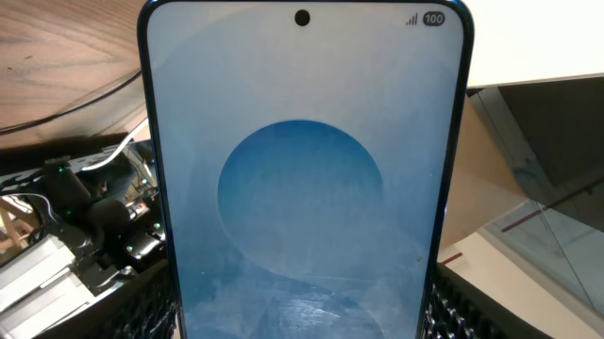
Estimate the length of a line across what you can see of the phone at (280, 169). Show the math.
Real size ≈ 7.4 cm
Edge pixels: (158, 169), (451, 169)
Apparent size = 451 − 158 = 293 px
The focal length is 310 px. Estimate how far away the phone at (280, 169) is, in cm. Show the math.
Depth = focal length × real size / apparent size = 310 × 7.4 / 293 = 7.8 cm
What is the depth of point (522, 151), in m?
0.92
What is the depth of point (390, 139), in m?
0.07
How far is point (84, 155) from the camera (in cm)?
50.8
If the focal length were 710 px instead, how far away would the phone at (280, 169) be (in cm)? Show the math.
Depth = focal length × real size / apparent size = 710 × 7.4 / 293 = 17.9 cm
